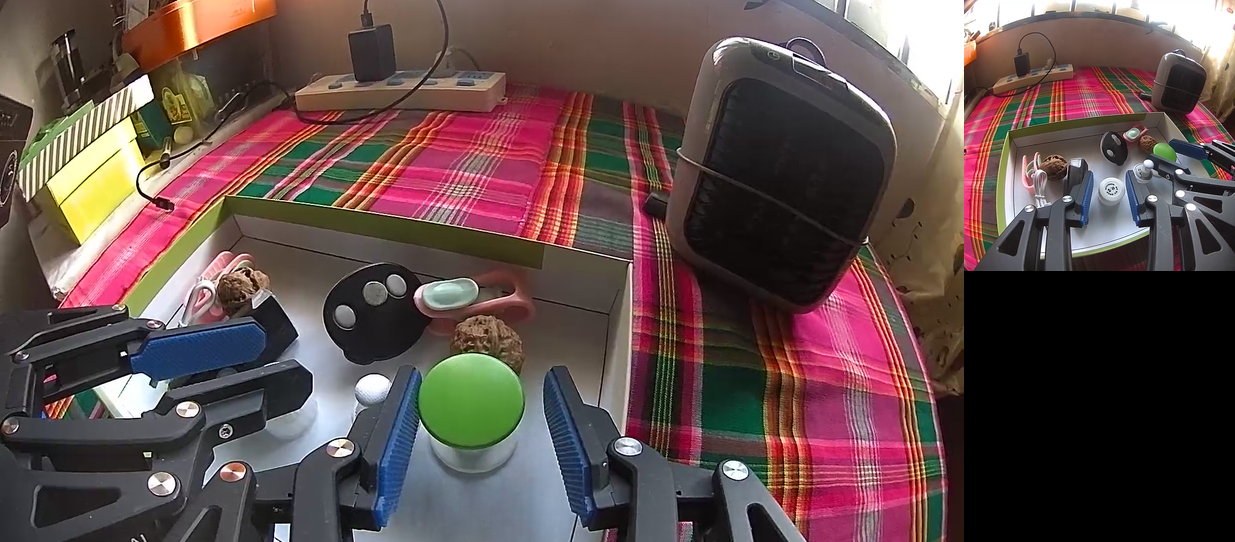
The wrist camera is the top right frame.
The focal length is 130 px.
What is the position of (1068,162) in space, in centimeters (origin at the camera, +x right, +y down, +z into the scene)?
(-4.0, 3.4, 15.8)

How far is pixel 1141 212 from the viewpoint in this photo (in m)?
0.068

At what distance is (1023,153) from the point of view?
0.160 m

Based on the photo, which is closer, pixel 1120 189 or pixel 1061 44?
pixel 1120 189

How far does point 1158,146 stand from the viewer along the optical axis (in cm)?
14.8

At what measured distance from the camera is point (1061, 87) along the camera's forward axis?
0.958 ft

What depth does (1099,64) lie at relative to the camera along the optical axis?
441 mm

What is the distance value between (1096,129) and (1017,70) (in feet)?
1.039

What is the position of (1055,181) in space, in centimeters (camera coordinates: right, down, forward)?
(-5.2, 5.4, 13.9)

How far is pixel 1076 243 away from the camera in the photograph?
0.094 metres

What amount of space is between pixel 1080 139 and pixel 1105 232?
126 mm

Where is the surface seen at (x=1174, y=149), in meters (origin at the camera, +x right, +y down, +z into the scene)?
(0.104, 0.018, 0.155)

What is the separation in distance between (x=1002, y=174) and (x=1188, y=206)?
0.172 m

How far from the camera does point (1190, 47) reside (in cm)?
41.3

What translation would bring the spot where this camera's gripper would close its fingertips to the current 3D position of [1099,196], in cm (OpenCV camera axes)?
(-1.0, 2.1, -0.7)

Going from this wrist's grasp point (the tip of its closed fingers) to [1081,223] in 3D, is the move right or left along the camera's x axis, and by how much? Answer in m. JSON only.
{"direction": "left", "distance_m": 0.021}

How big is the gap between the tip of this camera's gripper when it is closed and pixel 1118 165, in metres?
0.026

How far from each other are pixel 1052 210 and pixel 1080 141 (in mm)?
123

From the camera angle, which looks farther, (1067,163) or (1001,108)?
(1001,108)

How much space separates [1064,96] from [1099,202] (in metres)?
0.226

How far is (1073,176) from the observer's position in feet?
0.397

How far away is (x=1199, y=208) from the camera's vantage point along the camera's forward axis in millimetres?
56

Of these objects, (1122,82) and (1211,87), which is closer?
(1122,82)

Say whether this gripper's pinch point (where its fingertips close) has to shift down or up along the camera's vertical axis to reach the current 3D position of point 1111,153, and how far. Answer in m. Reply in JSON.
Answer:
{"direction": "up", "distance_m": 0.020}

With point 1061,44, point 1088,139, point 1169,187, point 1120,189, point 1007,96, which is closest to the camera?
point 1120,189

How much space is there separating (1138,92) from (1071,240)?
334 millimetres

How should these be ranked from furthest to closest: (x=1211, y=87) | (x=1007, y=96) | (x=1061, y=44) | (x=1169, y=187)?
(x=1211, y=87) → (x=1061, y=44) → (x=1007, y=96) → (x=1169, y=187)
